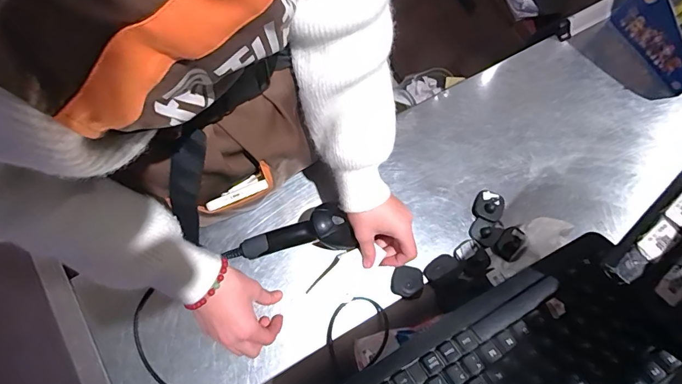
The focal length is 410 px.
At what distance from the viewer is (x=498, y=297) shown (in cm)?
41.5

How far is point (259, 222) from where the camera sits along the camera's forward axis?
0.60 meters

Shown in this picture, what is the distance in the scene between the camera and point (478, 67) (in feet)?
3.81

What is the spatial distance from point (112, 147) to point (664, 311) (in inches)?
16.77

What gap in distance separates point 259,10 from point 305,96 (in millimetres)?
194

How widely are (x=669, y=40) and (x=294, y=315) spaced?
2.339 feet

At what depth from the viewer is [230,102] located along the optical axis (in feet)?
1.31

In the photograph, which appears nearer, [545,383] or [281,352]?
[545,383]

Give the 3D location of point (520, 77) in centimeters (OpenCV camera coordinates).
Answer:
(29.5, -18.8, 69.8)

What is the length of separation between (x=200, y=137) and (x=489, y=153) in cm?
44.5

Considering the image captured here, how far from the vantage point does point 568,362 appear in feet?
1.16

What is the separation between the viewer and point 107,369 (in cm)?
51.4

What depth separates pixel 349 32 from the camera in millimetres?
401

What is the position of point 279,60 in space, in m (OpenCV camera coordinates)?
(-0.065, -0.139, 0.446)

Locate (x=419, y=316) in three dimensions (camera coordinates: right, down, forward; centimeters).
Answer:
(10.8, 17.1, 56.5)

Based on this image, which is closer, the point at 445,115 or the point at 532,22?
the point at 445,115

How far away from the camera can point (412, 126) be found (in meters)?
0.65

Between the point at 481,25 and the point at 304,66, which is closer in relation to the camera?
the point at 304,66

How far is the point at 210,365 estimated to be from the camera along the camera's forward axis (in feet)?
1.71

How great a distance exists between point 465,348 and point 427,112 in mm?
391

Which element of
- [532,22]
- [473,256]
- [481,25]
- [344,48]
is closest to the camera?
[344,48]

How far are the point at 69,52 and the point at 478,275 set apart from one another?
20.81 inches

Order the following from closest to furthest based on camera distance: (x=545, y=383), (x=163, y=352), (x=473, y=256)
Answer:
(x=545, y=383)
(x=163, y=352)
(x=473, y=256)
